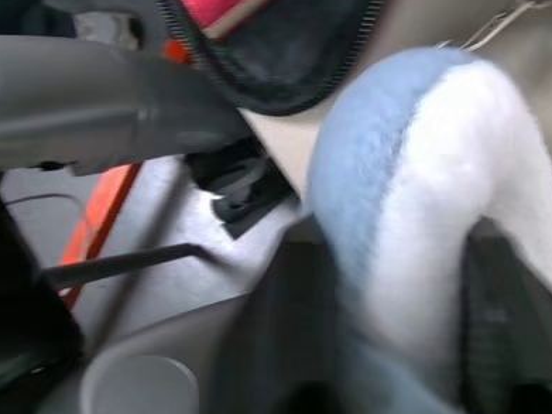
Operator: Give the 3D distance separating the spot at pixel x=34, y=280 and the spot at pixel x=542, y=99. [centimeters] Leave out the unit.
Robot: 29.5
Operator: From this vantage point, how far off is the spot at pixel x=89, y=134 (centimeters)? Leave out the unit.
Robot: 44.0
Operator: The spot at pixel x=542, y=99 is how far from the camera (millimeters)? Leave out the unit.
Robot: 159
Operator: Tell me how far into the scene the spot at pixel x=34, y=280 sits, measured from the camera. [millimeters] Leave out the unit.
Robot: 340
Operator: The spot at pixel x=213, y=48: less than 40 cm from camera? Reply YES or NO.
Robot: YES
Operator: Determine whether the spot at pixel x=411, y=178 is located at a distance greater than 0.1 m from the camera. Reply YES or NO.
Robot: NO
